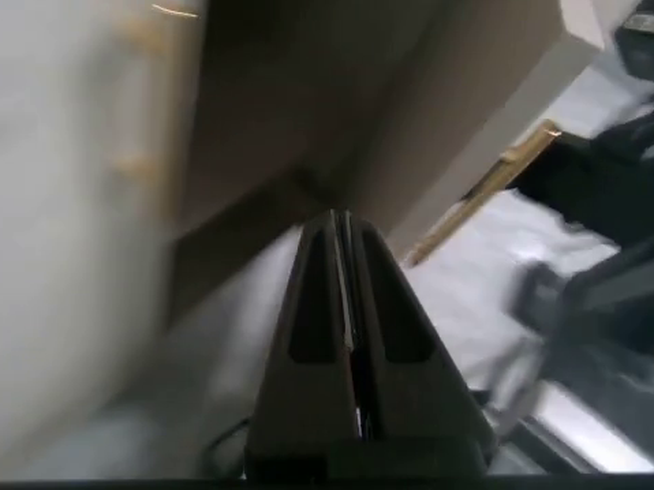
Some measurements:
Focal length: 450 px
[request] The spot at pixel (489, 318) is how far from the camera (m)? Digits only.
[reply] 1.136
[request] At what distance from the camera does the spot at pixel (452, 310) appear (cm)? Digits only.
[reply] 110.5
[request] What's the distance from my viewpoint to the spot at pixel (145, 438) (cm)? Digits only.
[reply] 72.2
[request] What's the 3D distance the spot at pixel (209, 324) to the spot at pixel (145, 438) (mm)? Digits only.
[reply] 234
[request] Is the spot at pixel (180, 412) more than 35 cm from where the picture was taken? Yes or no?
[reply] Yes
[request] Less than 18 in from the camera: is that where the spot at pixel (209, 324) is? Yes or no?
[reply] No
